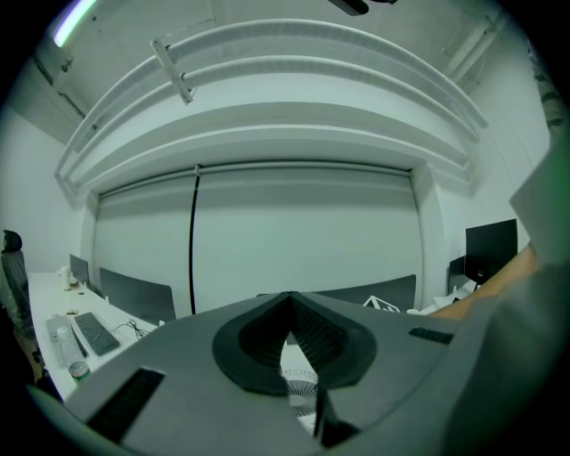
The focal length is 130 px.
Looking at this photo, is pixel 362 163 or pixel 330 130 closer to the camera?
pixel 330 130

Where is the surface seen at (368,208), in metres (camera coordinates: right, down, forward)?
(0.564, -0.123, 0.835)

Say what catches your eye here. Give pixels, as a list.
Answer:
- fan [299, 386]

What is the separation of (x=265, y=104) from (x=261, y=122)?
0.396 ft

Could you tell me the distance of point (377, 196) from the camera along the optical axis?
0.852 metres

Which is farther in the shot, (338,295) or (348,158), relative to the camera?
(348,158)

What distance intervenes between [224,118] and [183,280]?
112.2 cm

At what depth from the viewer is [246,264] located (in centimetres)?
77.1

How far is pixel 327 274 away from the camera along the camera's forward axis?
76.3 cm

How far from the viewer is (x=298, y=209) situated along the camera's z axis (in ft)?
2.723

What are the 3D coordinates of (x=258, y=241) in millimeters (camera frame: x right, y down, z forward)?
(-165, 91, 795)

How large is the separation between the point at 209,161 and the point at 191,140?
0.193m

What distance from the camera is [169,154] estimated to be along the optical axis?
0.674m

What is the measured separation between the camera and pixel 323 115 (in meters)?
0.706

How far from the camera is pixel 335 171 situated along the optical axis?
88.0 cm

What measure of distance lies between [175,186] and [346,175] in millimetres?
1308

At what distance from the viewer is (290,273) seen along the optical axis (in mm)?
764

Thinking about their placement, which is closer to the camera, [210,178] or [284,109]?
[284,109]
